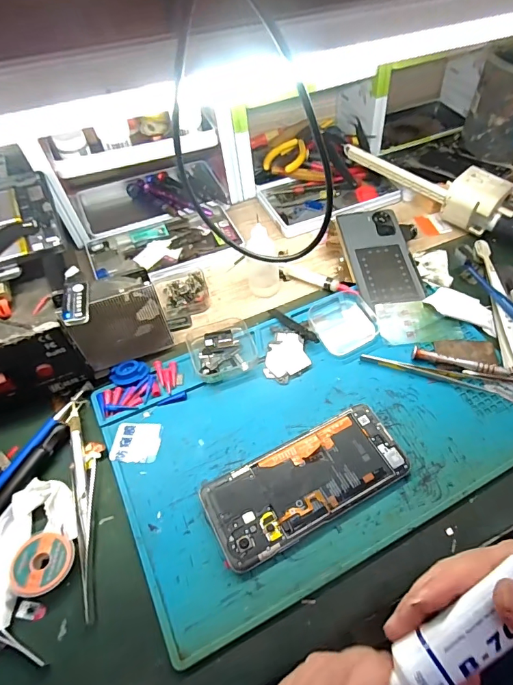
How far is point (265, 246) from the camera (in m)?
0.425
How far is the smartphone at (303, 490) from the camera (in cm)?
34.1
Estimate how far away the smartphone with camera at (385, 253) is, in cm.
48.7
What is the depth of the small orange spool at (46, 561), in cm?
30.3
